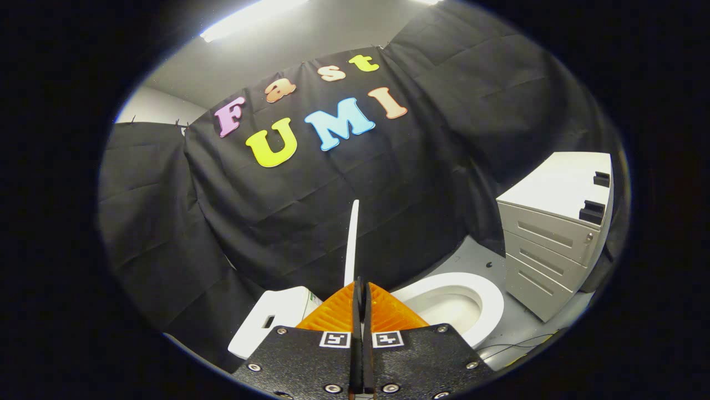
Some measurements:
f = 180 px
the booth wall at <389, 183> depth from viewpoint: 1.045 m.
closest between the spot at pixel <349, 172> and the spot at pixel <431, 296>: The spot at pixel <431, 296>.
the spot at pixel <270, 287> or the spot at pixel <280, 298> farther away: The spot at pixel <270, 287>.
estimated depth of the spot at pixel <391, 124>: 1.027 m.
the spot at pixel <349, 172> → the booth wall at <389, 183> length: 0.243 m.
